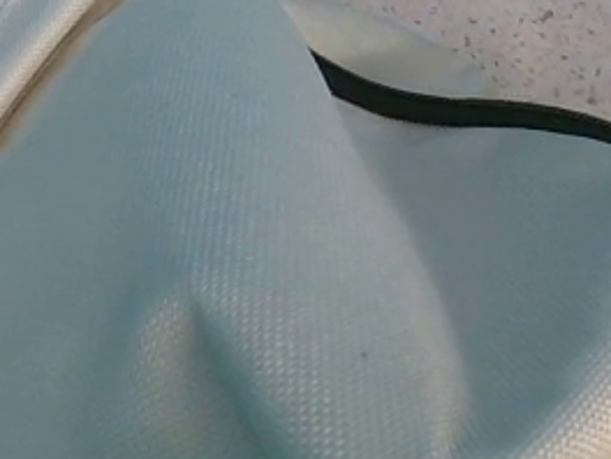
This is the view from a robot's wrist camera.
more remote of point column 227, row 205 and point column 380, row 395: point column 227, row 205
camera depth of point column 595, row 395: 3.8 in
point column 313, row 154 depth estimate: 5.1 in
